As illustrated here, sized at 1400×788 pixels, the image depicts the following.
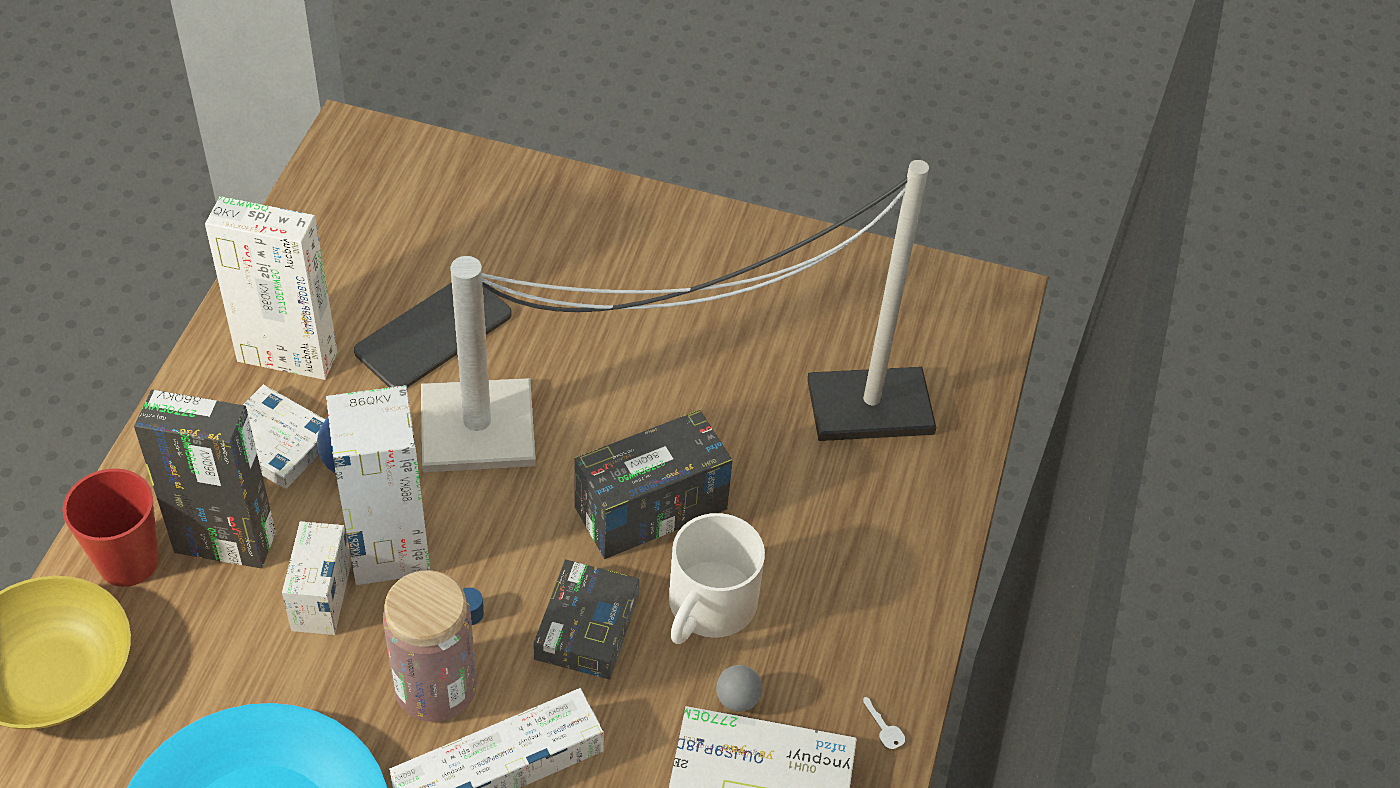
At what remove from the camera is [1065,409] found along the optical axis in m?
1.967

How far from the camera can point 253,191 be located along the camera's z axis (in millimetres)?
2880

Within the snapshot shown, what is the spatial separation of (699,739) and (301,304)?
0.552 metres

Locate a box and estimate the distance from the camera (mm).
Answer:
(652, 483), 1641 mm

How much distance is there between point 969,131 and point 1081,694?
2.167 m

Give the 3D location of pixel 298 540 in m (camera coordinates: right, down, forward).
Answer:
(-0.351, 0.128, 1.603)

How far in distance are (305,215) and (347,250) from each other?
9.53 inches

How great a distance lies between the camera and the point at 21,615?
1598 millimetres

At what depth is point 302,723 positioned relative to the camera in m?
1.545

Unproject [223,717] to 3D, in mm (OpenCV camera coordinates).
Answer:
(-401, 272, 1541)

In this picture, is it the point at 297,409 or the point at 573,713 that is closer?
the point at 573,713

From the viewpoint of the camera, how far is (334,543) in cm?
160.3

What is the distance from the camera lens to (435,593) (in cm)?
149.0

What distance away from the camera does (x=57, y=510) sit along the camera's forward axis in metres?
2.626

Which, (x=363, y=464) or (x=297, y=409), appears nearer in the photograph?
(x=363, y=464)

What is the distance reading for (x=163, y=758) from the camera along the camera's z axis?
1.517m

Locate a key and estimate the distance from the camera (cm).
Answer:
(886, 732), 158.6 cm

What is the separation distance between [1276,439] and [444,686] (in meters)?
1.706

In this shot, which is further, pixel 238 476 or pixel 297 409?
pixel 297 409
